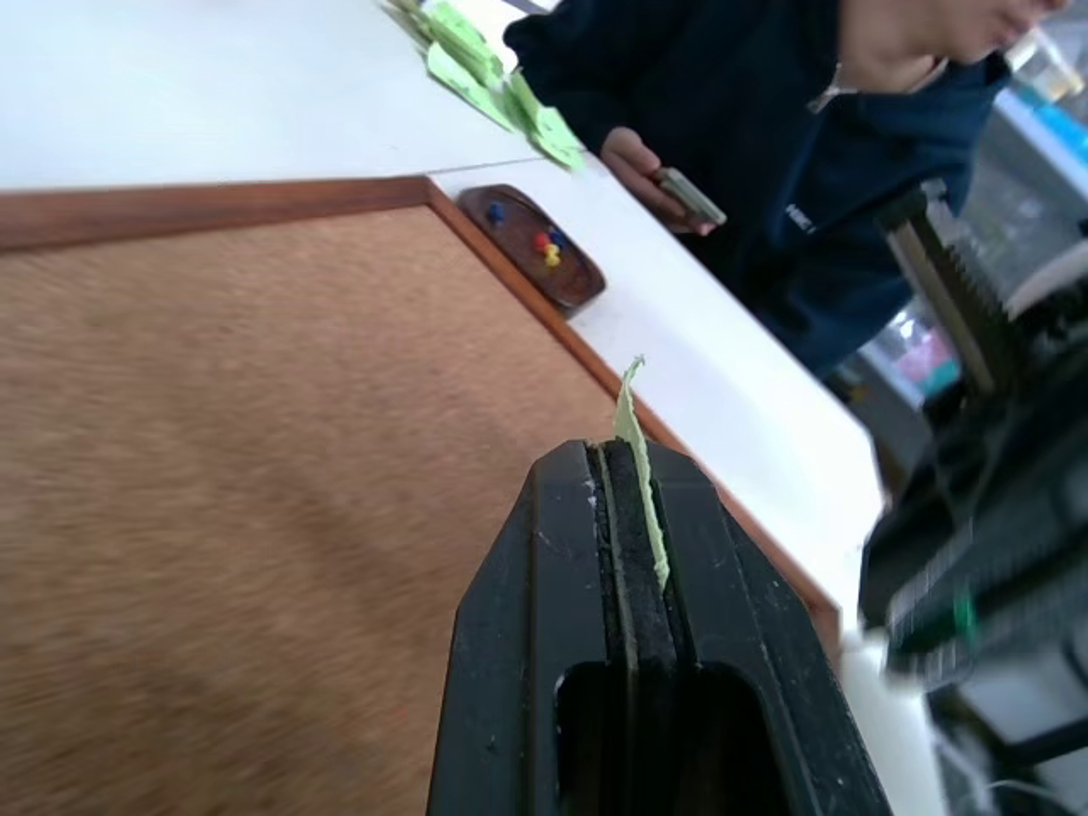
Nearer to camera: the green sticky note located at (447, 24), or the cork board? Pretty sure it's the cork board.
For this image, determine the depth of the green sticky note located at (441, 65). Close to 52.2 cm.
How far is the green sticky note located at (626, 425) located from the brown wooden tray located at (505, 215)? I get 31.7 cm.
